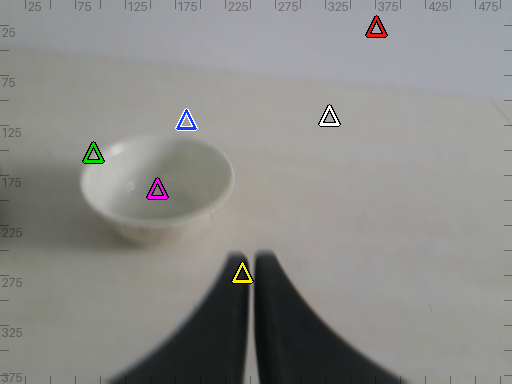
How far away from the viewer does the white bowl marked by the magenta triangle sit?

about 39.9 centimetres

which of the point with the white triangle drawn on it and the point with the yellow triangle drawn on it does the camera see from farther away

the point with the white triangle drawn on it

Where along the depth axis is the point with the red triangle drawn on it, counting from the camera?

about 62.2 centimetres

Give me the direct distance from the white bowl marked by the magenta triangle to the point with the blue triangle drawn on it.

about 16.5 centimetres

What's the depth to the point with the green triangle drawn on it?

about 45.4 centimetres

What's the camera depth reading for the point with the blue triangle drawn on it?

about 53.7 centimetres

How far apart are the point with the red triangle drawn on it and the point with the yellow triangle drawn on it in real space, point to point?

about 61.2 centimetres

